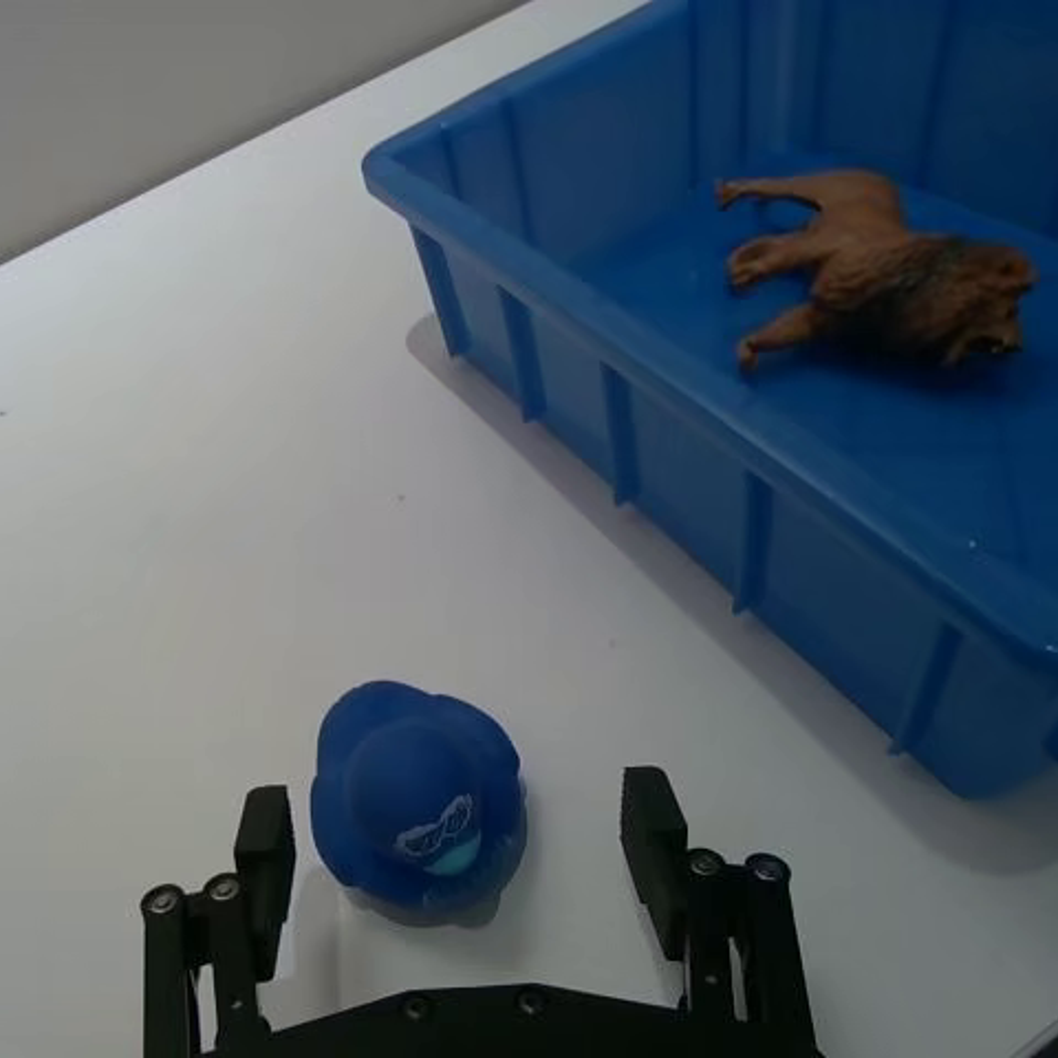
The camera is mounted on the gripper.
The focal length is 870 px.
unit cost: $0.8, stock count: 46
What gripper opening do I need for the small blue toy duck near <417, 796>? 43 mm.
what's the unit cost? $0.8
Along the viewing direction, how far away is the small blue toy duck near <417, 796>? 153 mm.
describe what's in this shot A black gripper is open around a blue rubber duck on a white table, next to a blue plastic bin with a brown toy lion lying on its side in it.
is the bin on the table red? No, it's blue.
